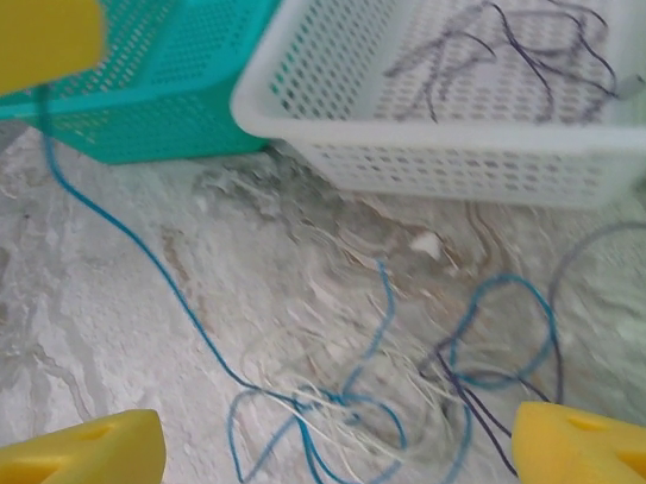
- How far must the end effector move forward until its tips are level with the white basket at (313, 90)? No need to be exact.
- Looks like 29 cm.
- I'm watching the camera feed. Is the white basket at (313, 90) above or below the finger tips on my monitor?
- In the 2D image, the white basket at (313, 90) is above the finger tips.
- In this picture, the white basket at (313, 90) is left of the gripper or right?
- Should be left.
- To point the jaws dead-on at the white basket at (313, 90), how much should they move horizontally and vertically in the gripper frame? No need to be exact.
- Go 1 cm to the left and 3 cm up.
